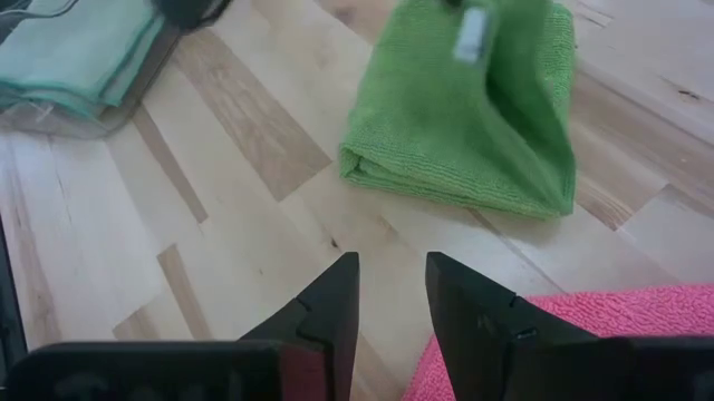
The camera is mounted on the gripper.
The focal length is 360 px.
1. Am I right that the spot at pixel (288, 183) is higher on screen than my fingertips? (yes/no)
yes
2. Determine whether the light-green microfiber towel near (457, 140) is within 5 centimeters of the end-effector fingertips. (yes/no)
no
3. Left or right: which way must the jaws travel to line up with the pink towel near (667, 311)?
right
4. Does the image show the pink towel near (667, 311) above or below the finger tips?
below
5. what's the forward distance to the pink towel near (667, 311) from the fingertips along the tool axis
34 millimeters
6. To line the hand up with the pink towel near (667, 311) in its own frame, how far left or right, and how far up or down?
right: 125 millimeters and down: 44 millimeters
